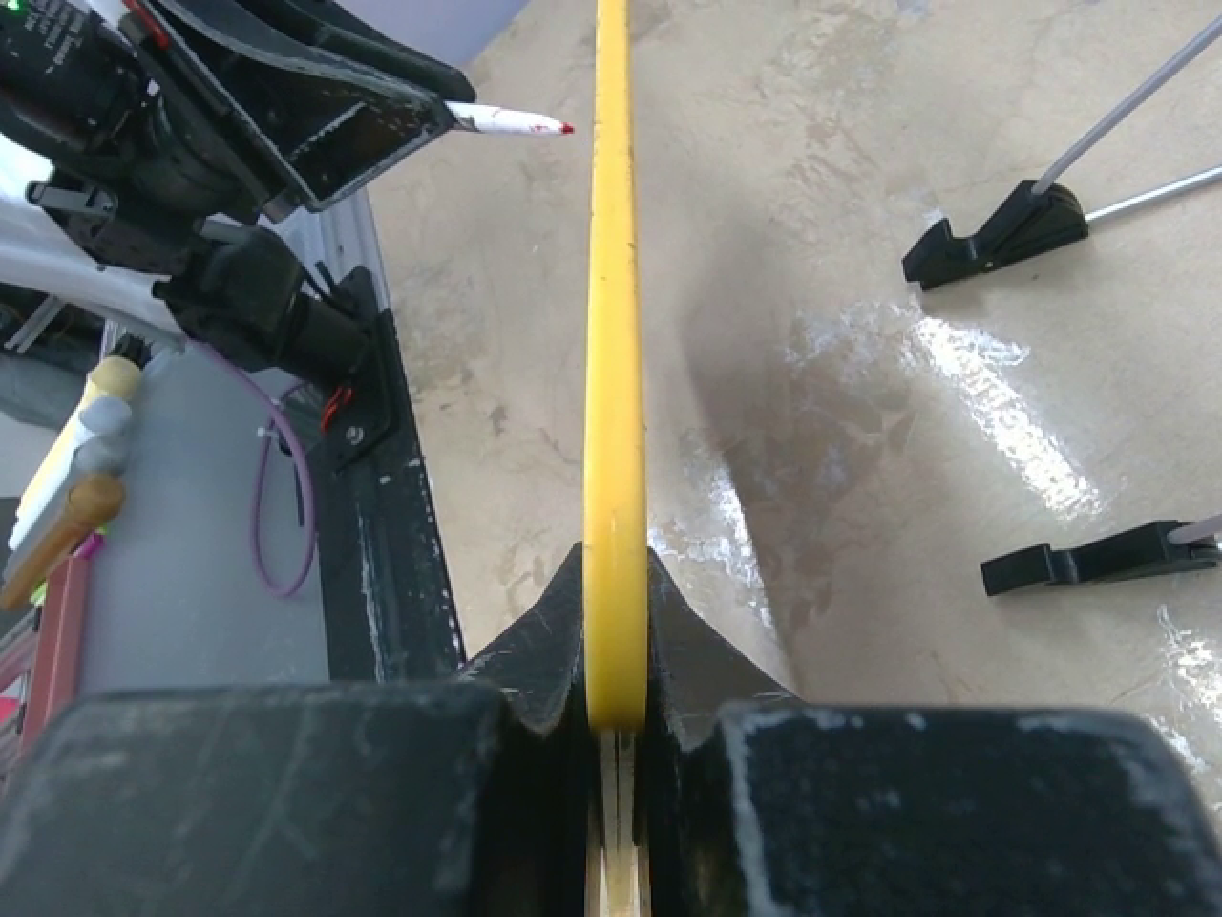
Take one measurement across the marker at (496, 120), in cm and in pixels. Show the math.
Real size ≈ 4.6 cm
Edges: (453, 115), (573, 129)
Size in the image = √((573 − 453)² + (129 − 115)²) = 121 px
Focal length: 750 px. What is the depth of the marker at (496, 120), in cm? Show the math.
Depth = focal length × real size ÷ size in the image = 750 × 4.6 ÷ 121 = 28.5 cm
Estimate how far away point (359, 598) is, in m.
0.513
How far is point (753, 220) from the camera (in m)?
0.434
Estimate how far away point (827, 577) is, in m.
0.337
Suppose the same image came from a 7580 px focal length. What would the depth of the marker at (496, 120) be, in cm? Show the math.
Depth = focal length × real size ÷ size in the image = 7580 × 4.6 ÷ 121 = 288.2 cm
